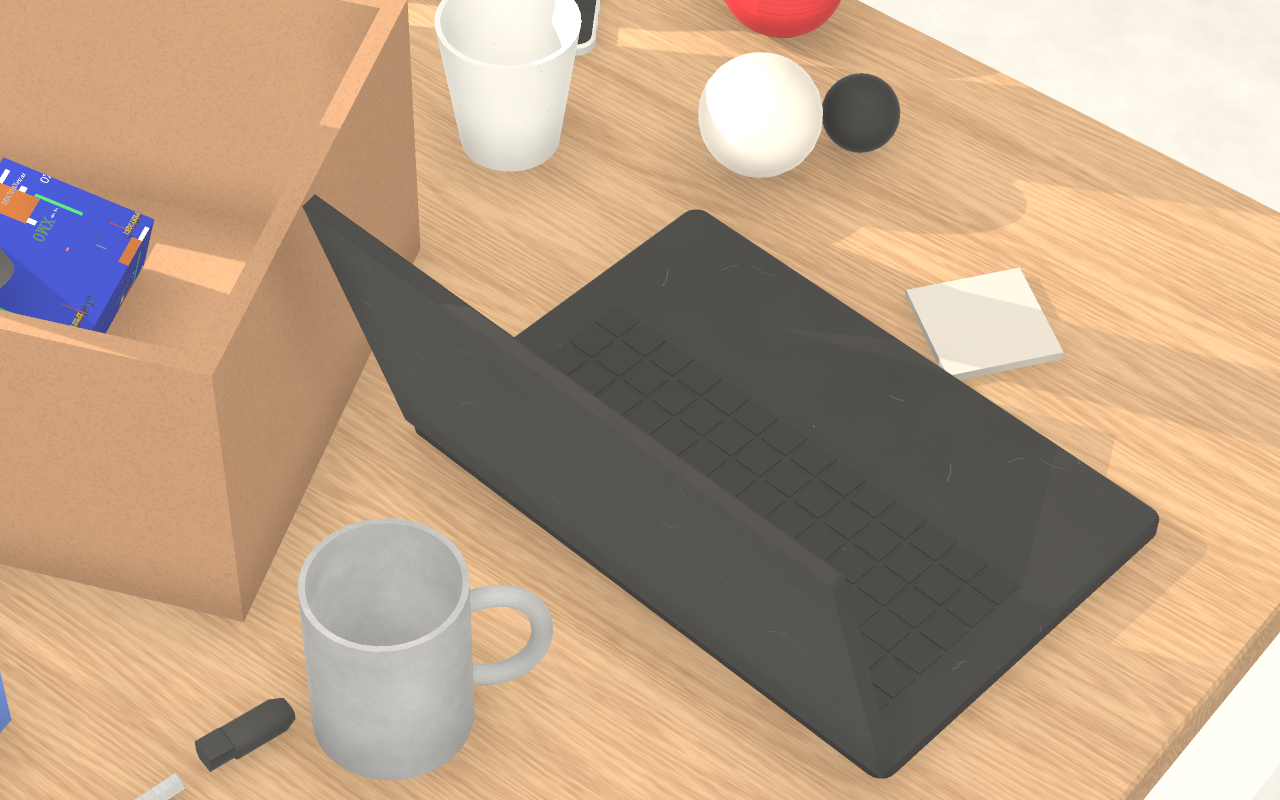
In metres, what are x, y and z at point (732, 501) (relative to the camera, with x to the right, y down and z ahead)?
(0.037, 0.041, 1.212)

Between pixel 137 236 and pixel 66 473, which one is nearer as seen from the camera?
pixel 66 473

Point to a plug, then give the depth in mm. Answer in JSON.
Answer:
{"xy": [245, 733], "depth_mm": 1350}

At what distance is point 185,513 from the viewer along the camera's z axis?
1361 millimetres

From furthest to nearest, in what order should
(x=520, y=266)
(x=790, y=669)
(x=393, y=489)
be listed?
1. (x=520, y=266)
2. (x=393, y=489)
3. (x=790, y=669)

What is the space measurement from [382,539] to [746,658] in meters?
0.173

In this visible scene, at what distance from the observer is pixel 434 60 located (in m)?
1.680

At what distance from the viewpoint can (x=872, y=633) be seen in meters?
1.395

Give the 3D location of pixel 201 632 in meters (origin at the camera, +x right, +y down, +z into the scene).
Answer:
(-0.205, 0.109, 1.405)

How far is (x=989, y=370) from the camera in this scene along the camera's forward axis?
59.98 inches

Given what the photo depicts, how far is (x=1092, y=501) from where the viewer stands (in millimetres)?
1453

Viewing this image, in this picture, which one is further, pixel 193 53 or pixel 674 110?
pixel 674 110

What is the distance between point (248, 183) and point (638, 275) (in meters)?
0.209

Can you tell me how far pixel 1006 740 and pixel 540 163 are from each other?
0.439m

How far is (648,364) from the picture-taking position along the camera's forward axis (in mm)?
1509

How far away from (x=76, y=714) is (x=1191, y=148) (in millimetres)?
1809

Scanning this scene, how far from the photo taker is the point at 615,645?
140.4cm

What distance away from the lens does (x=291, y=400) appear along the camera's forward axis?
1.408 metres

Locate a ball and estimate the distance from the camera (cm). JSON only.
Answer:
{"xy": [760, 114], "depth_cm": 157.1}
